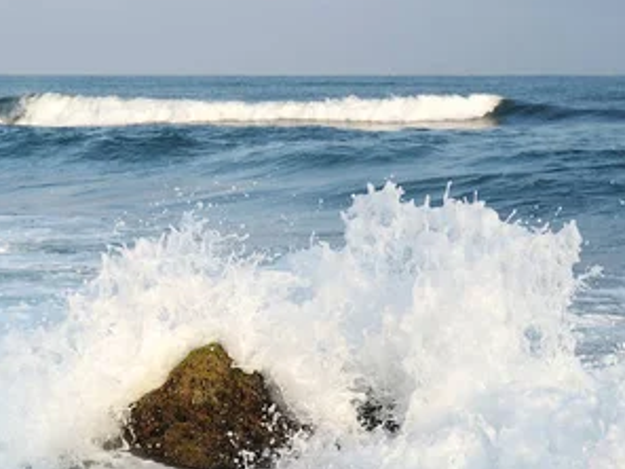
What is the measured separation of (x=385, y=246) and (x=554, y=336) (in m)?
1.11

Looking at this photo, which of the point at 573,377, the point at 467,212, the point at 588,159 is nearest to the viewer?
the point at 573,377

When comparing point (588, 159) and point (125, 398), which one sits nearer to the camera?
point (125, 398)

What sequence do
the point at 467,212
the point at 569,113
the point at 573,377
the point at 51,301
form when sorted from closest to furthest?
the point at 573,377 → the point at 467,212 → the point at 51,301 → the point at 569,113

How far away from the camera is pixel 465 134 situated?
2993cm

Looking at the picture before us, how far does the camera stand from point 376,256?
7357mm

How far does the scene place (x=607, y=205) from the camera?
16.2 metres

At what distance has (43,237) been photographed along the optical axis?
13.4 meters

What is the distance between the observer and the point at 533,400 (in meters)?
5.90

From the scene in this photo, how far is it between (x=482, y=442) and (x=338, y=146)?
18564 millimetres

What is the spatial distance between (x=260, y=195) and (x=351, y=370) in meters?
11.6

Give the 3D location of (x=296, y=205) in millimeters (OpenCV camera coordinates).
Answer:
(-208, -370, 16692)

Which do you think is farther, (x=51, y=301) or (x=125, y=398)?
(x=51, y=301)

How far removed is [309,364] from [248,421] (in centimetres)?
50

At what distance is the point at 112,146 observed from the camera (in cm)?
2514

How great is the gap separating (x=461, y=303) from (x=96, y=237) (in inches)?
286

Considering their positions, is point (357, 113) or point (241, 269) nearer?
point (241, 269)

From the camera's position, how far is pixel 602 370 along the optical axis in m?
6.68

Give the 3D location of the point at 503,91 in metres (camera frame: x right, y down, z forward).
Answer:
(9.66, -7.23, 66.04)

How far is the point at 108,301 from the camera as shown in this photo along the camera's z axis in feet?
22.3

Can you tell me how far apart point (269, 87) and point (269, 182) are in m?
59.2

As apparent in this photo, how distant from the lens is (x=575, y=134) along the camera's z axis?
97.2 ft

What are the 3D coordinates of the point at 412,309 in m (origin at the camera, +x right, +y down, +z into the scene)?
(0.52, 0.39, 6.75)
